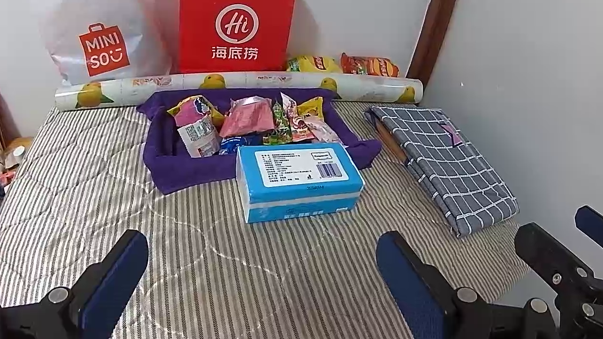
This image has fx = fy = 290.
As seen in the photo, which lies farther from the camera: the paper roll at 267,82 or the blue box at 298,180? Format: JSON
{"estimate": "paper roll"}
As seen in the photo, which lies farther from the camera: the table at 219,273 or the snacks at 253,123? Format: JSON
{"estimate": "snacks"}
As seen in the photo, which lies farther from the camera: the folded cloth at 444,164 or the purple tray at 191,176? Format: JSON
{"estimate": "folded cloth"}
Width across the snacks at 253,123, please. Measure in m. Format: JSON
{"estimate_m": 0.079}
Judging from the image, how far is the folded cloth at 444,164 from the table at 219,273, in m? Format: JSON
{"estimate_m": 0.442}
